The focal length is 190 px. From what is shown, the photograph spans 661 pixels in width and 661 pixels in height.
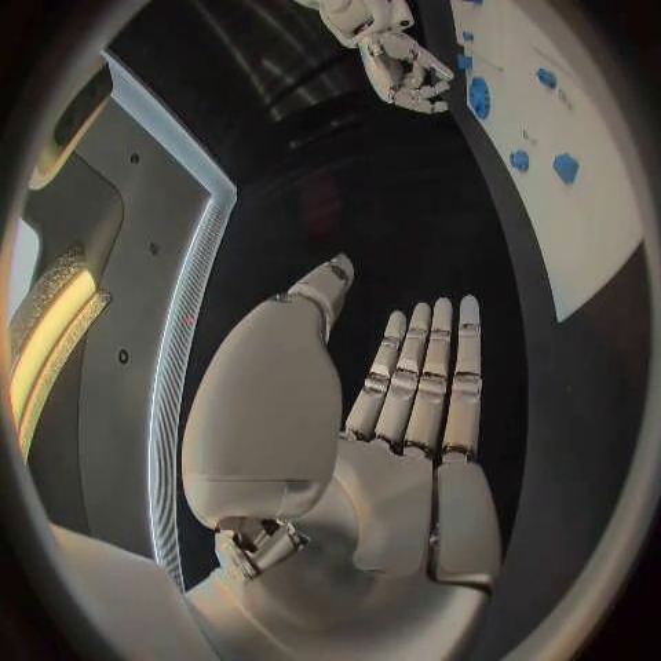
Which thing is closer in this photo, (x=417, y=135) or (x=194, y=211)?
(x=417, y=135)

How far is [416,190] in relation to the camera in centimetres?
66.2

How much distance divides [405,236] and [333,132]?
97.3 cm

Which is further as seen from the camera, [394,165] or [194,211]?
[194,211]

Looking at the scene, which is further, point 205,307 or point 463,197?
point 205,307

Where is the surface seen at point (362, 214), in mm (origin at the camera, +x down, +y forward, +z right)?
(-405, 747, 127)

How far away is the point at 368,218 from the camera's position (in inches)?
28.65

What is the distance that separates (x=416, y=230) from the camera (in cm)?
62.2

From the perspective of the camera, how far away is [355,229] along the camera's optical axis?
0.74 meters

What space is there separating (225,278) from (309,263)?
0.69 meters

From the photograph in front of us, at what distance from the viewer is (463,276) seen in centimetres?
50.3

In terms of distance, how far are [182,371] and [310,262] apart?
111.9cm

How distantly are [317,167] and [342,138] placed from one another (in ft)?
0.84

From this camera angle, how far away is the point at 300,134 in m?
1.09

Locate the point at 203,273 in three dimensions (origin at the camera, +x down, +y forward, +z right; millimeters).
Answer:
(-348, 1192, -1003)

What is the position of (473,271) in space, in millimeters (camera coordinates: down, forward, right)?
(-150, 490, 450)

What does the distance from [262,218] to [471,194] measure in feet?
3.82

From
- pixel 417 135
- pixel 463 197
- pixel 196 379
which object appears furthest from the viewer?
pixel 196 379

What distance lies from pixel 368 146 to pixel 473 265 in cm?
80.4

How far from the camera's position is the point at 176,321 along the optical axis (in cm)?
102.7

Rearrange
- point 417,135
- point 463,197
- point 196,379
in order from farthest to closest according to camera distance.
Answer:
1. point 196,379
2. point 417,135
3. point 463,197

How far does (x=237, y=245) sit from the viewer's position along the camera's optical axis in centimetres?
113.5

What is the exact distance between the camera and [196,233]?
1115 millimetres
